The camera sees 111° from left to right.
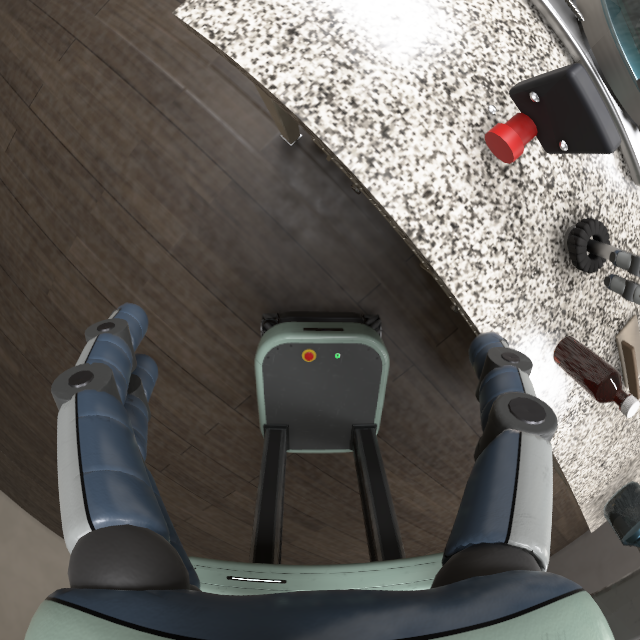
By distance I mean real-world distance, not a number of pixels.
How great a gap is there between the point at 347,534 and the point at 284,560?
661 millimetres

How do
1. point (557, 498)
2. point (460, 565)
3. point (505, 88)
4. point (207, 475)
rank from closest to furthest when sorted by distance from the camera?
point (460, 565) → point (505, 88) → point (207, 475) → point (557, 498)

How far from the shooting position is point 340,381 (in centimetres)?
116.8

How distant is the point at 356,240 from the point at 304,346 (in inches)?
17.85

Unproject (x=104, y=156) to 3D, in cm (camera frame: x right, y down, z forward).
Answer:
(-88.2, -66.9, 103.2)

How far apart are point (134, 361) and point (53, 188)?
1597mm

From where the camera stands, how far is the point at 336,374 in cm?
115.5

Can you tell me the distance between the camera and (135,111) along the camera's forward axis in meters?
0.974

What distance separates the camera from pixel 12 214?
1070 mm

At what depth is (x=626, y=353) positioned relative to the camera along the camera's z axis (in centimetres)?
42.5

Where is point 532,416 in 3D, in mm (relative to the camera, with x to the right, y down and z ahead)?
(56, 26, 73)

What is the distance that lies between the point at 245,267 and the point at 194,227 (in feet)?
0.850

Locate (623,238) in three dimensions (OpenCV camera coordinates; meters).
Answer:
(0.513, -0.138, 0.378)

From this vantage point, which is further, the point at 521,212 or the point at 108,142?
the point at 108,142

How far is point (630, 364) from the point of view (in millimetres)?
427

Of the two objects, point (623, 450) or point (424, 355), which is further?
point (424, 355)

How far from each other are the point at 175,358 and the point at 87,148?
40.40 inches

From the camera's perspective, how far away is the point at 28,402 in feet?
4.957

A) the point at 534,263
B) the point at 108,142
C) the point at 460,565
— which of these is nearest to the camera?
the point at 460,565

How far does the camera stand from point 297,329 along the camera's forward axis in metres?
1.126

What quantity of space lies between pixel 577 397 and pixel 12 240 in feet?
7.319

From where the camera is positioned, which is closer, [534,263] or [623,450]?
[534,263]

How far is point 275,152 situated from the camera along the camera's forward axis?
1086 mm
